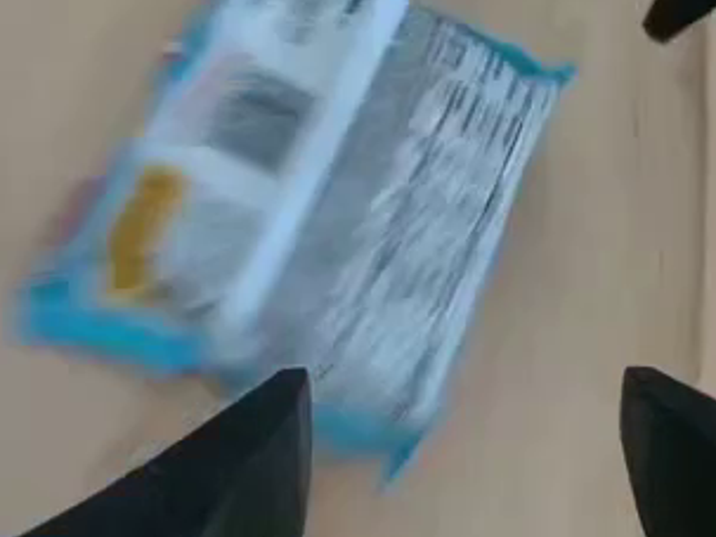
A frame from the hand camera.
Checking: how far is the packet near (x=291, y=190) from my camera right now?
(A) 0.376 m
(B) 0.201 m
(B) 0.201 m
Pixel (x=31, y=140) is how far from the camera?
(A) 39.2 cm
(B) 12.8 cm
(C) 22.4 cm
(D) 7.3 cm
(C) 22.4 cm
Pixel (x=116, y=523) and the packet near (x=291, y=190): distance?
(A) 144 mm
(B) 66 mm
(A) 144 mm
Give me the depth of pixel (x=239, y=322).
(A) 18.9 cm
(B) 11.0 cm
(A) 18.9 cm
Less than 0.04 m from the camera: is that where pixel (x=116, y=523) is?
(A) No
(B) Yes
(A) No
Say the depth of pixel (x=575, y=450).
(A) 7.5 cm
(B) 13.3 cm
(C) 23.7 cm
(C) 23.7 cm
